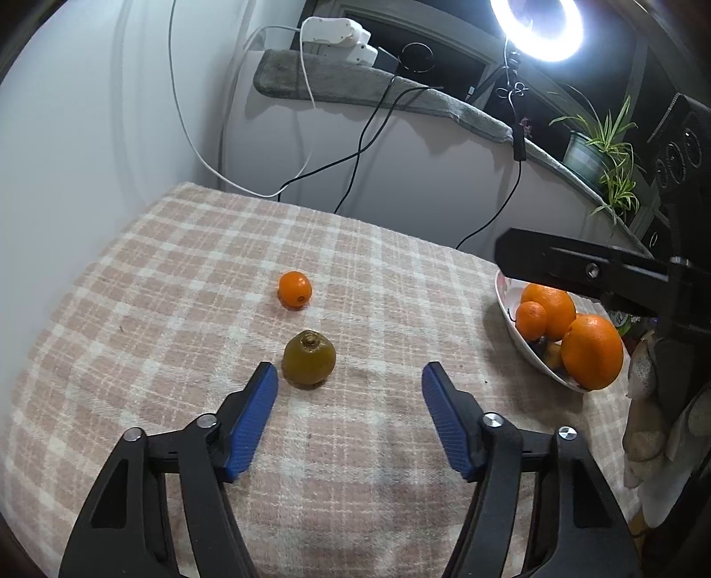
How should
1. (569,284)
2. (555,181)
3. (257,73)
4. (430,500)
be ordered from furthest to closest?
(555,181) > (257,73) > (430,500) > (569,284)

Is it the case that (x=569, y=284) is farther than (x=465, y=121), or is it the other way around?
(x=465, y=121)

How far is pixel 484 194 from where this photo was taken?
44.5cm

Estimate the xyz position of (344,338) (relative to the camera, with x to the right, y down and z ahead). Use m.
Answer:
(-0.005, 0.031, 0.196)

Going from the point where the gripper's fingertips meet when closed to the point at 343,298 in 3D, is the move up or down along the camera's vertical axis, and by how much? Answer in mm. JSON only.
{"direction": "up", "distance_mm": 33}

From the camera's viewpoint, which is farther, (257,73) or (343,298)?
(257,73)

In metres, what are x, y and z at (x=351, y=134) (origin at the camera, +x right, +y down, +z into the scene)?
(0.001, -0.259, 0.386)

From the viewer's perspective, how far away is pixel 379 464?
0.133 m

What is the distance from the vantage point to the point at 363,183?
44.7 centimetres

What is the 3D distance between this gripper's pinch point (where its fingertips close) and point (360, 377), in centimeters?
5.0

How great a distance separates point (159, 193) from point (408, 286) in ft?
1.025

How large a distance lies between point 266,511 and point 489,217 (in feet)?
1.823

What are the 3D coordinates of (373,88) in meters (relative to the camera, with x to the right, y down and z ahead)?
(0.033, -0.312, 0.326)

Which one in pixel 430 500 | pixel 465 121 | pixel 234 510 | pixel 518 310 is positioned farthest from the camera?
pixel 465 121

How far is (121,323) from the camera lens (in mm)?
141

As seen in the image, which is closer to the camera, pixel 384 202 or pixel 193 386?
pixel 193 386

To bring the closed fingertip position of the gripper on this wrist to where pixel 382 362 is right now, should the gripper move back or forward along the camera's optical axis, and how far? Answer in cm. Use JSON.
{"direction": "forward", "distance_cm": 5.9}

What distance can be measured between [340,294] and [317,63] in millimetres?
355

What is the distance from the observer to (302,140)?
393 mm

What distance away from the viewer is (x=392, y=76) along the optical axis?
312 millimetres

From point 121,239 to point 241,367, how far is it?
18.6 cm

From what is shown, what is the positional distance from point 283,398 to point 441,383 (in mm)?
95

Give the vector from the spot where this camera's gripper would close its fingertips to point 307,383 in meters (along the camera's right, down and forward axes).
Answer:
(-0.025, 0.017, 0.025)

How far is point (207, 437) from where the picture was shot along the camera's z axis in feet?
0.214

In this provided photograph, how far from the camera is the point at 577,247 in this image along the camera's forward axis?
67 millimetres

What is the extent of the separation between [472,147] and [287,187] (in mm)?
333

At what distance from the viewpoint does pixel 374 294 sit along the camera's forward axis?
0.777ft
